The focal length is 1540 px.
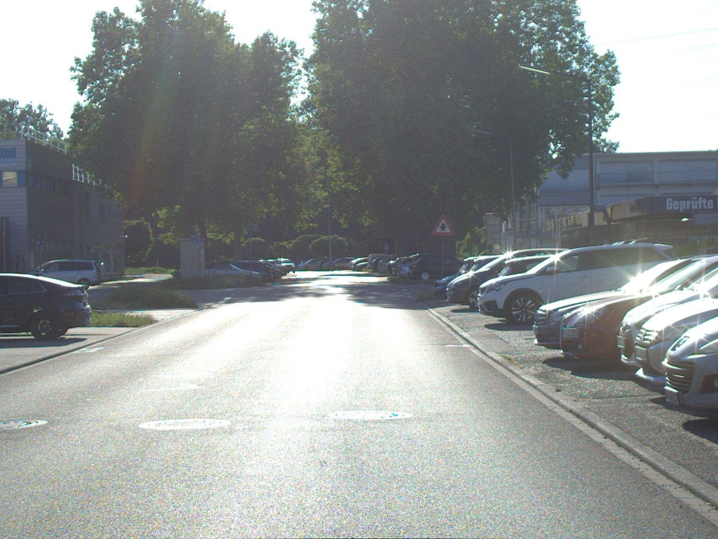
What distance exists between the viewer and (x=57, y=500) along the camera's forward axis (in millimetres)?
9952

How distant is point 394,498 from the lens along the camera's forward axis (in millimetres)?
9909

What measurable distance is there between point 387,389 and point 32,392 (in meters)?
4.61

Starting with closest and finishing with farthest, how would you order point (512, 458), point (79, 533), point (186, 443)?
1. point (79, 533)
2. point (512, 458)
3. point (186, 443)

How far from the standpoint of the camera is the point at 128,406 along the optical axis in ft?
55.8

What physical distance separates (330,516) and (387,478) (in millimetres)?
1811

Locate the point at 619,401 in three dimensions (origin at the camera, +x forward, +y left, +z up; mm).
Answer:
(16745, -2841, -1423)

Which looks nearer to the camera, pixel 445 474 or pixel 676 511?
pixel 676 511

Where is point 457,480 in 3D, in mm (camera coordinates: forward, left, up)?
(10803, -692, -1471)

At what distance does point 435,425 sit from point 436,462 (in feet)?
9.53

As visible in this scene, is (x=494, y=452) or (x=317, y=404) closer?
(x=494, y=452)

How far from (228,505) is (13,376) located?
14617 mm

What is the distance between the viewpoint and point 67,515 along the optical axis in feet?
30.3

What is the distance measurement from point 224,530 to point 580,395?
9427 millimetres

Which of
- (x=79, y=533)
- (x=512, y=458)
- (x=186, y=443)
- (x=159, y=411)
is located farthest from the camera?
(x=159, y=411)

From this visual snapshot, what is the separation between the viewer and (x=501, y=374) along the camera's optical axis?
21989mm

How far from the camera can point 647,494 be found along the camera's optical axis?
10.2 meters

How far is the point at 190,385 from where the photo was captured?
19803 mm

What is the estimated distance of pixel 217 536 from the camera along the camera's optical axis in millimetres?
8472

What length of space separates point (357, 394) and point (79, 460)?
21.1ft

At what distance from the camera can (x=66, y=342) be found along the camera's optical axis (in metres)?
32.6

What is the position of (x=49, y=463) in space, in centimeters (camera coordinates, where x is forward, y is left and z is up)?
(1203, 242, -150)

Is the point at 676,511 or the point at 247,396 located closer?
the point at 676,511
